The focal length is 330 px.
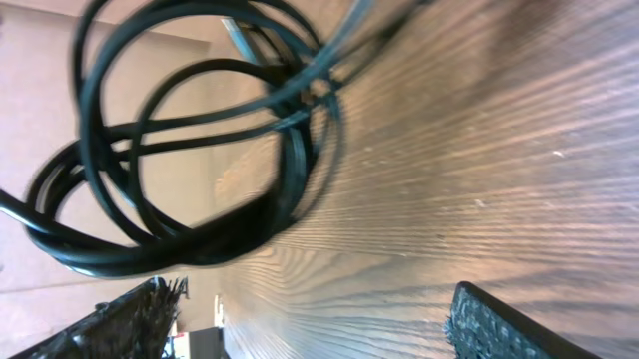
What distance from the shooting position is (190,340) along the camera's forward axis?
765 mm

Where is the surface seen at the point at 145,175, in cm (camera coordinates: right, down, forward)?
(-42.3, -0.8, 79.8)

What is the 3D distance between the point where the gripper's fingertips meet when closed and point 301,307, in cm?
29.5

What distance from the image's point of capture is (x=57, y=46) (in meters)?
0.75

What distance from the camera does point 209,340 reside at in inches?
31.05

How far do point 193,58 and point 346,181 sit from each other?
78.7 centimetres

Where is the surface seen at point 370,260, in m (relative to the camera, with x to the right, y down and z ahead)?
(0.041, 0.063, 0.247)

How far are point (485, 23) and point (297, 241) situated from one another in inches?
11.06

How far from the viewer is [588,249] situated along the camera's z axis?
0.12 m

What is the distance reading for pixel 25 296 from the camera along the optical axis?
2.122 feet

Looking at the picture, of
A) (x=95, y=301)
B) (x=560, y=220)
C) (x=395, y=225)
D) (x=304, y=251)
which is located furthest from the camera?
(x=95, y=301)

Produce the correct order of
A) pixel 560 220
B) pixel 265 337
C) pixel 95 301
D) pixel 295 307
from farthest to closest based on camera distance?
pixel 95 301, pixel 265 337, pixel 295 307, pixel 560 220

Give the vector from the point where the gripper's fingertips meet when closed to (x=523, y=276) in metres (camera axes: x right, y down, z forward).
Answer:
(0.093, 0.009, 0.049)

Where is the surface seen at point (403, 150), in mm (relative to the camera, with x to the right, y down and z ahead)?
(57, -18, 211)

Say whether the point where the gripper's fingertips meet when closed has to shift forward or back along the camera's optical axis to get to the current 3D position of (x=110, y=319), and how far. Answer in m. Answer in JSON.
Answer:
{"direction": "back", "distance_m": 0.028}

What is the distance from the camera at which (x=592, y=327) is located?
121 millimetres

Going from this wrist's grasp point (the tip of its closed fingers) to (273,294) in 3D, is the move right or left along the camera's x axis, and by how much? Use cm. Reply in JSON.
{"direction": "left", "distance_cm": 6.0}

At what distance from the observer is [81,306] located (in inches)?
27.01

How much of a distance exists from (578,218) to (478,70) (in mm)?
82

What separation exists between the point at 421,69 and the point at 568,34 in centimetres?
7.8

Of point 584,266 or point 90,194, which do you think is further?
point 90,194

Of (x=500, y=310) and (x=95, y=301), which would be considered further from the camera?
(x=95, y=301)

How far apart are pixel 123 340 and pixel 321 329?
0.28 meters

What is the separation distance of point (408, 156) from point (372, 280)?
10.0cm

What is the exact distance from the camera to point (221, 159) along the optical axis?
77.2 centimetres

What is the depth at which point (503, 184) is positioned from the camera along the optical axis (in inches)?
5.95

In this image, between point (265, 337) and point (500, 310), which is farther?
point (265, 337)
